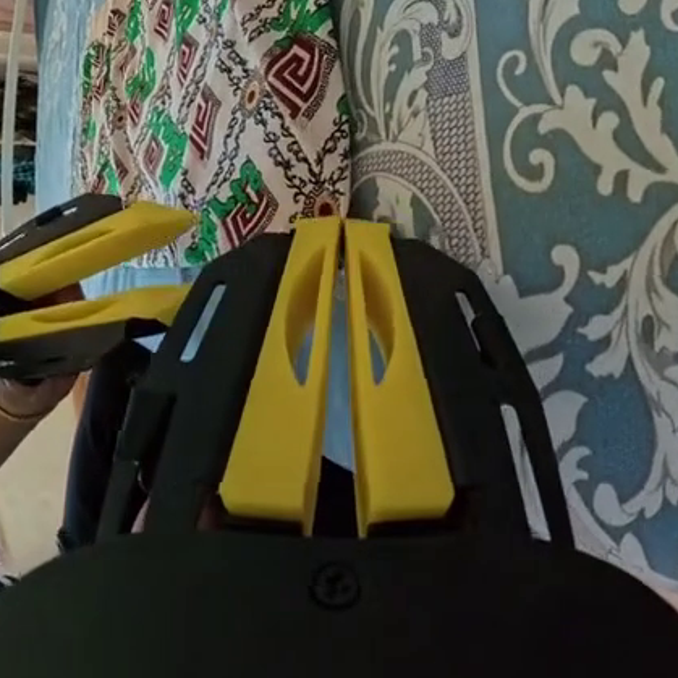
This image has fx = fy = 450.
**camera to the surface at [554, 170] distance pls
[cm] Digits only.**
14.3

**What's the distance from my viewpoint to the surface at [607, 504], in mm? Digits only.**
149

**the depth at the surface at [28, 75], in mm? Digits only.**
1961

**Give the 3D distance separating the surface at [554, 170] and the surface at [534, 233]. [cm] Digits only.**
2.4

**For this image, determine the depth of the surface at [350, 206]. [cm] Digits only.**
22.4

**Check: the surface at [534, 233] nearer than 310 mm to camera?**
yes

